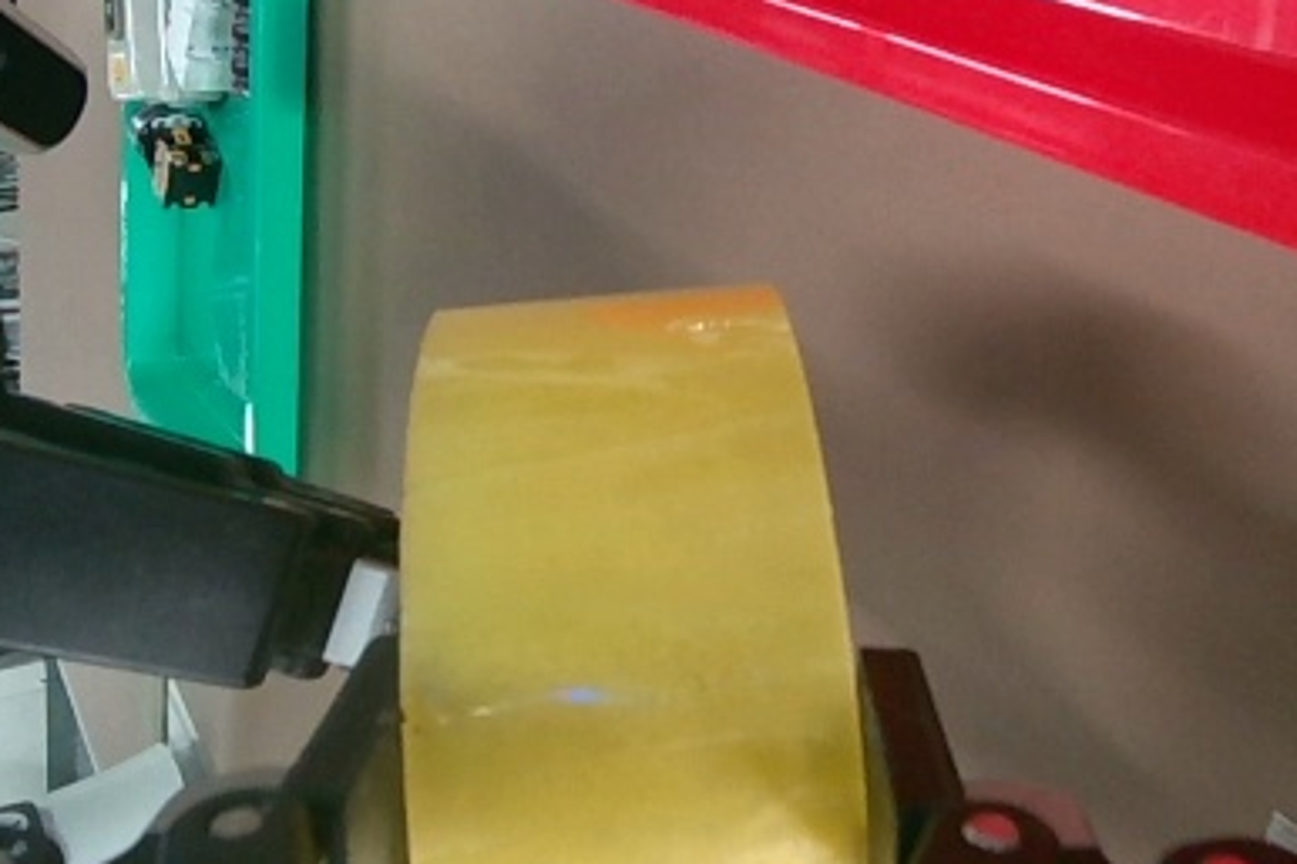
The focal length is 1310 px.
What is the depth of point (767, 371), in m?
0.159
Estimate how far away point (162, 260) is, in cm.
79.0
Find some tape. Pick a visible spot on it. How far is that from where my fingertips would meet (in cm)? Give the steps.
Where the fingertips would meet: pixel (655, 714), depth ≈ 16.4 cm
Tape: pixel (633, 687), depth ≈ 13.6 cm
Ahead = object depth − fingertip depth = 13.6 − 16.4 = -2.8 cm
Right of the fingertips ≈ 0.0 cm
Down from the fingertips ≈ -1.3 cm
Straight-line distance = √(ahead² + right² + down²) = √((-2.8)² + 0.0² + (-1.3)²) = 3.1 cm
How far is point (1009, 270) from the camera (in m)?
0.281
